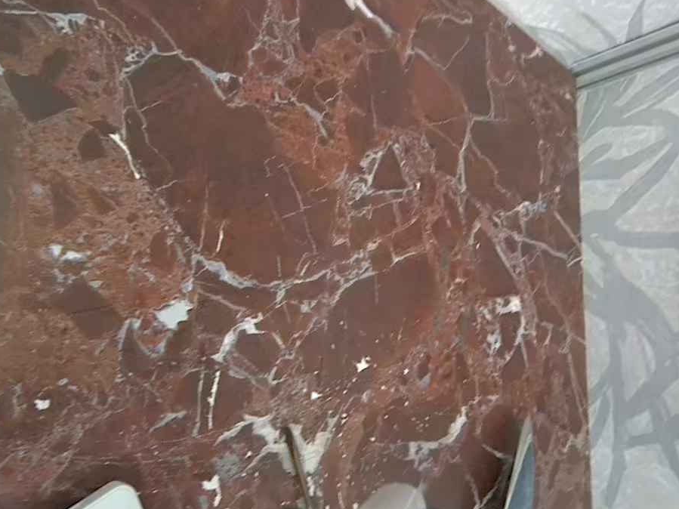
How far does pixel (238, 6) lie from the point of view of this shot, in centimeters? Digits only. 36.1
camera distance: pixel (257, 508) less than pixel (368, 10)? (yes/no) yes
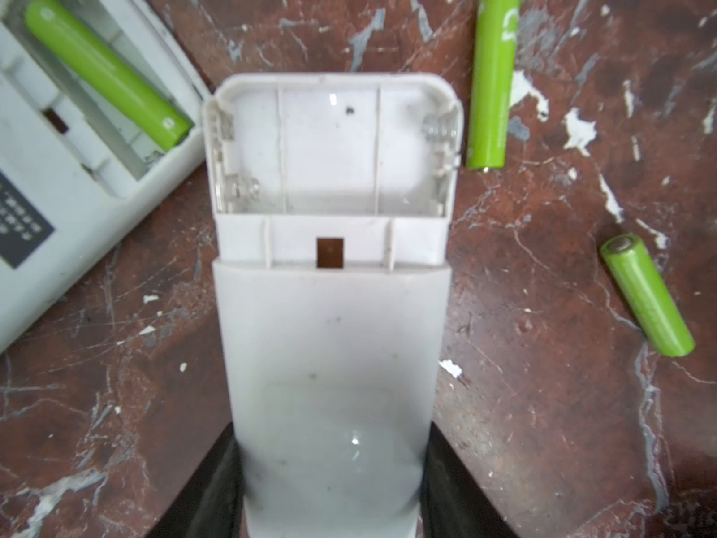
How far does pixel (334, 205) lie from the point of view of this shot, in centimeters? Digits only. 6.7
